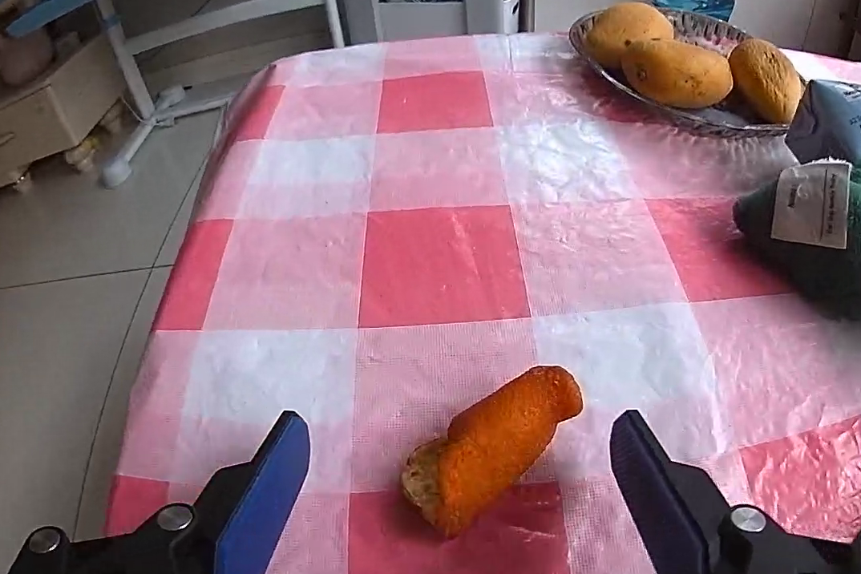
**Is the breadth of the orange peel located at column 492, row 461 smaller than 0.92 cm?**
no

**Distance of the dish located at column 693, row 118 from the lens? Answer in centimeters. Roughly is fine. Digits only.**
21

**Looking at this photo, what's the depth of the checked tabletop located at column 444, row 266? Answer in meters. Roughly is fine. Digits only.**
0.17

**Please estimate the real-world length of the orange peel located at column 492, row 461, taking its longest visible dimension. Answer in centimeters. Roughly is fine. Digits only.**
5

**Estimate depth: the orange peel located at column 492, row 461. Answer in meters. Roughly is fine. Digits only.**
0.11

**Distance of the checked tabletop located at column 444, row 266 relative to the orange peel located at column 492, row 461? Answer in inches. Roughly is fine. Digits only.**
3

